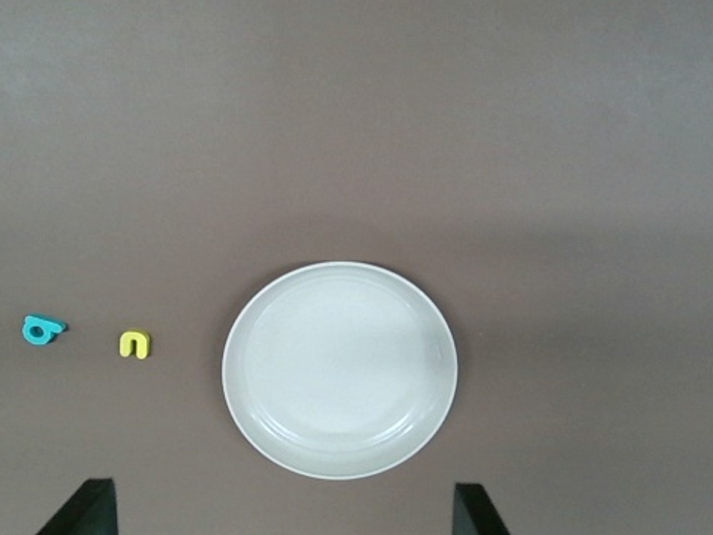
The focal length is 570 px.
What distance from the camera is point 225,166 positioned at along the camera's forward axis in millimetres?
458

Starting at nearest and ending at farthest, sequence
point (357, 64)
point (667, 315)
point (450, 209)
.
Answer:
point (357, 64) → point (450, 209) → point (667, 315)

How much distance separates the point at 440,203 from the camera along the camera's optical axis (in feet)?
1.560

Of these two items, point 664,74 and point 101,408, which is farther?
point 101,408

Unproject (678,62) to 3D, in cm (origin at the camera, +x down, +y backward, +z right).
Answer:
(-16.0, -46.2, 25.1)

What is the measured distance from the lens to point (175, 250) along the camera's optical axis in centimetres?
47.1

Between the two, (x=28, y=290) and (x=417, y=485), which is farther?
(x=417, y=485)

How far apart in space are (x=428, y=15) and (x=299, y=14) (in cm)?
9.8

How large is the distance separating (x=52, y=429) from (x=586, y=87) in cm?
54.2

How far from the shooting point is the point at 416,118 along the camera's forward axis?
18.08 inches

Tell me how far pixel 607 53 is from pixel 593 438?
1.092 feet

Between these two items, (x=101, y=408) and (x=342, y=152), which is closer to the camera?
(x=342, y=152)

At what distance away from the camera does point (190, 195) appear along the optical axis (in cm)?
46.2

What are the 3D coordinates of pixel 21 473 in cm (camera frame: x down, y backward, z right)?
(19.3, -50.9, -31.3)

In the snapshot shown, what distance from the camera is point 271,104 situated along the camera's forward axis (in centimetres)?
45.0

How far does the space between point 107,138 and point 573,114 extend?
0.371m

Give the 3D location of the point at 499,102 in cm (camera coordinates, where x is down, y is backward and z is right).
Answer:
(-13.0, -46.0, 11.2)

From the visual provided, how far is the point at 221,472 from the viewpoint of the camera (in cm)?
51.9

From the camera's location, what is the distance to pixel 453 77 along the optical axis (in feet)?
1.490

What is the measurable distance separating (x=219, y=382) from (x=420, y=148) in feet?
0.866

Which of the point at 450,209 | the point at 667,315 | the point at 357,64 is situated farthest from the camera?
the point at 667,315

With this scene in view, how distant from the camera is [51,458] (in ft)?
1.663

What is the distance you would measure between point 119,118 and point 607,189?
0.398 m
